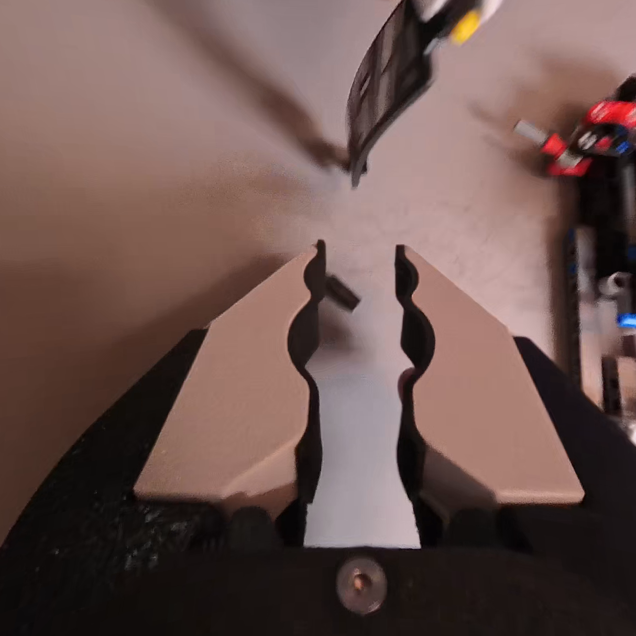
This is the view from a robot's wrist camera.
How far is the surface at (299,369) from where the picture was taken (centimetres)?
About 9.0 cm.
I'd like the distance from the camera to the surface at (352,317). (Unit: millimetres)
The depth is 174 mm.
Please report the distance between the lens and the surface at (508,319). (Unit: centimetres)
The camera is 17.4 cm from the surface at (508,319).
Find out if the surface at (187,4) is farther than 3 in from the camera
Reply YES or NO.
YES
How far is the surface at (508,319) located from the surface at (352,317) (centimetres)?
I get 6.8 cm.
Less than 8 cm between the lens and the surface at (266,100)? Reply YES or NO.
NO
